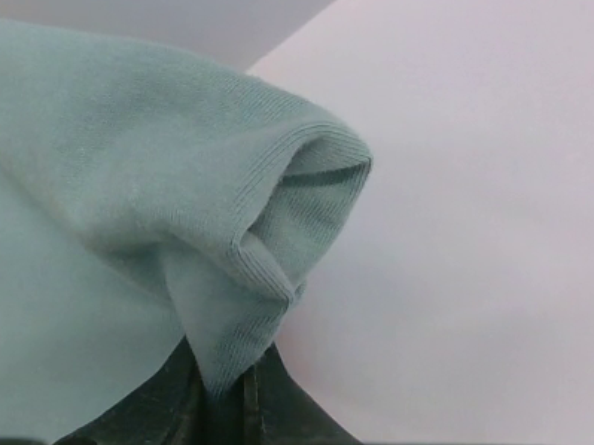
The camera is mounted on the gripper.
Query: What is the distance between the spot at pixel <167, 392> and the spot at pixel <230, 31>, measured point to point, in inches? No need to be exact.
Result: Just about 19in.
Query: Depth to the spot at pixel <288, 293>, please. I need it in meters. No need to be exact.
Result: Somewhere near 0.11m.
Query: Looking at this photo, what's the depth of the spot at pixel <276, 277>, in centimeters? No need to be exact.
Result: Approximately 11cm.
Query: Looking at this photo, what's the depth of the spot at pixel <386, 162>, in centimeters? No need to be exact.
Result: I'd estimate 45cm.
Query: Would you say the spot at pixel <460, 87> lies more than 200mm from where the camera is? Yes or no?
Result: Yes
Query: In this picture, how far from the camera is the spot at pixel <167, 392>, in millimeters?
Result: Approximately 94mm.
